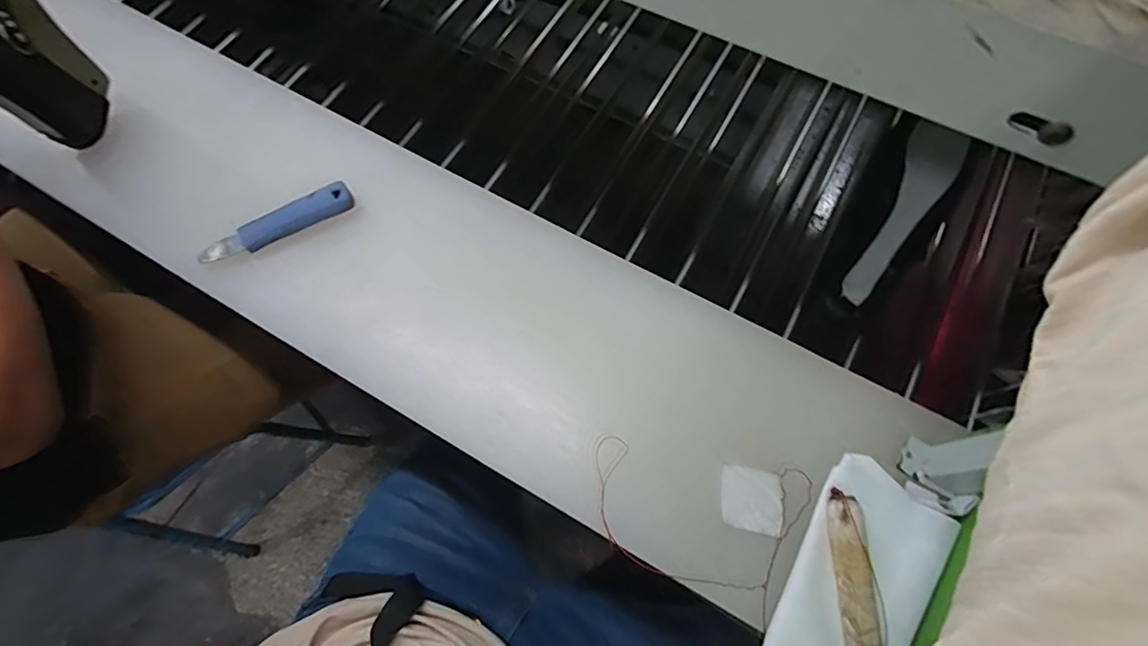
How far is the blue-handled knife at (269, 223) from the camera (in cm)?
53.9
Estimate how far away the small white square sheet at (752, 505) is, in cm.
44.0
